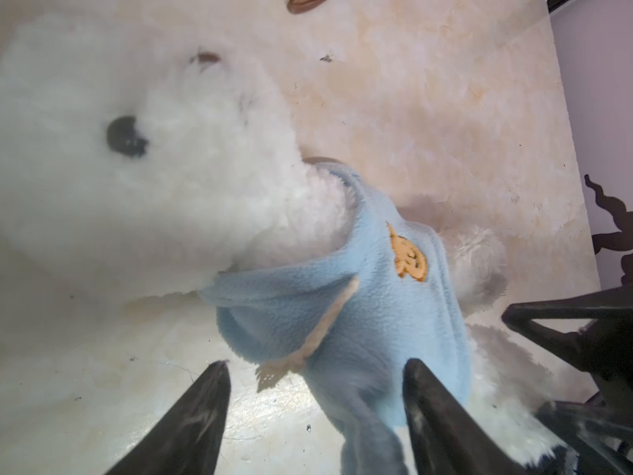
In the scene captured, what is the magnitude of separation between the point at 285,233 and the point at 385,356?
0.203 ft

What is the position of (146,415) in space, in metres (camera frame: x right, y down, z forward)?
(-0.099, 0.096, 0.157)

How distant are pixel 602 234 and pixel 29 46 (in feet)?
2.687

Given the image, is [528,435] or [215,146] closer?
[215,146]

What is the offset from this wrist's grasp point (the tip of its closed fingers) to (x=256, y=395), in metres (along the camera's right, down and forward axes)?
(-0.040, 0.055, 0.091)

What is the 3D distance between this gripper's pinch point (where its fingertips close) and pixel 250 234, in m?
0.055

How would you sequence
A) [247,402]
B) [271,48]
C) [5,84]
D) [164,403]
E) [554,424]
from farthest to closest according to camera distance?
1. [271,48]
2. [247,402]
3. [164,403]
4. [554,424]
5. [5,84]

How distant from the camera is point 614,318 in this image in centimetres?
16.9

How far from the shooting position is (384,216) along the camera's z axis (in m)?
0.147

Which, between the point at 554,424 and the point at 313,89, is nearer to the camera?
the point at 554,424

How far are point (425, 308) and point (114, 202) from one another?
0.136 metres

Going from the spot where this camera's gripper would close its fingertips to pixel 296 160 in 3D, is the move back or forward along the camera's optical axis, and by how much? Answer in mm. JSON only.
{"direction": "forward", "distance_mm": 17}

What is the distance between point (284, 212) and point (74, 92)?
7.5 centimetres

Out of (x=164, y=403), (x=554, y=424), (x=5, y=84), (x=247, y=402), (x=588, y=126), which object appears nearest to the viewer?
(x=5, y=84)

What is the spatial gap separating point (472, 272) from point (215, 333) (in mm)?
187

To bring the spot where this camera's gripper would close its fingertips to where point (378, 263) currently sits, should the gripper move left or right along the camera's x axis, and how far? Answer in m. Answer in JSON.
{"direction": "right", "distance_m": 0.031}

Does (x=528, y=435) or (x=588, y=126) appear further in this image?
(x=588, y=126)

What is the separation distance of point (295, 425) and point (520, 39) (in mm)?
653

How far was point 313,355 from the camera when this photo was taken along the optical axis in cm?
10.7

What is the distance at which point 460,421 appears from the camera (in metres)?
0.068

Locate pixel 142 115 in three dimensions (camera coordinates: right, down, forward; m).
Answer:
(-0.054, -0.035, 0.080)

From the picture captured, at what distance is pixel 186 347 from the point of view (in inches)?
6.69

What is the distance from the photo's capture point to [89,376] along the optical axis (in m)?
0.146

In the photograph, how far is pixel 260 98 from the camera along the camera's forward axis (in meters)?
0.096

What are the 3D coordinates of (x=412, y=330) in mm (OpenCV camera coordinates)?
(43, 39, 122)

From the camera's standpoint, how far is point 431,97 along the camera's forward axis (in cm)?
31.7

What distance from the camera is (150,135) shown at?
3.19 inches
